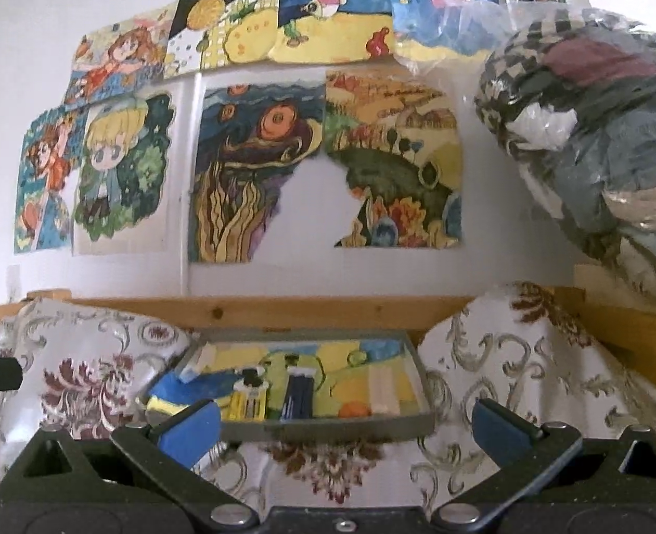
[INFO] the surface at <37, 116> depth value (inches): 31
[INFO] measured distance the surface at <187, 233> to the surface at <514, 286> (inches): 24
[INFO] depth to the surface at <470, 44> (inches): 28
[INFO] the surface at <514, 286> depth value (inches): 21
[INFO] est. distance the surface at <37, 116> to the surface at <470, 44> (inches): 43
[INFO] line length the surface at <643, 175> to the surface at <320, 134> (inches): 22
